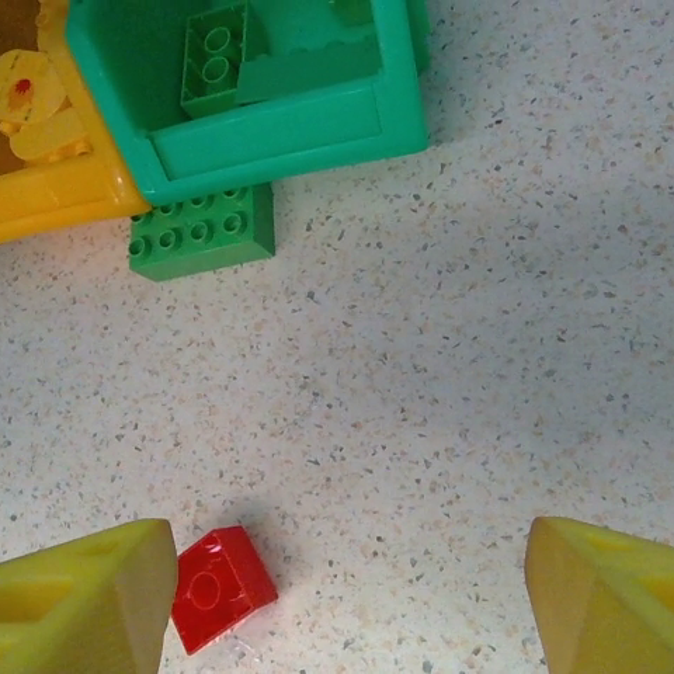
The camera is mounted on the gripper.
From the camera's view, which side of the gripper, left or right, is opposite the side the small red lego at [222, 584] is on?
[A] right
[B] left
Answer: A
If this photo were rotated a quarter turn anticlockwise, which part would the flat green lego at [202, 230] end up in, bottom or top?
[A] top
[B] bottom
Answer: B
Compared with the right side of the image, does the left side show less or more of the small red lego at [222, 584]?
[A] less
[B] more
Answer: B
